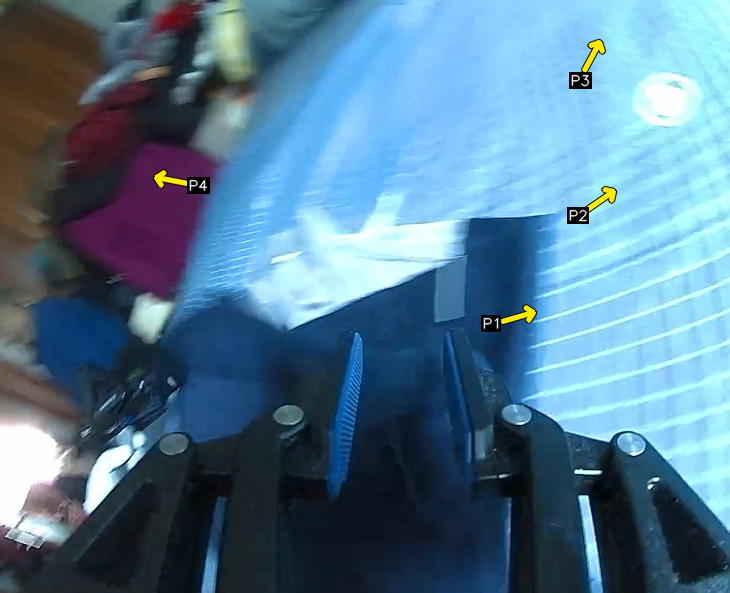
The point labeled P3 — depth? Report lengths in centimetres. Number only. 19.3
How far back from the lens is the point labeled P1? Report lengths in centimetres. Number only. 19.6
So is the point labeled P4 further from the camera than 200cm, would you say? nope
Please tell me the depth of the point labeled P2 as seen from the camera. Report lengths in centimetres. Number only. 17.1
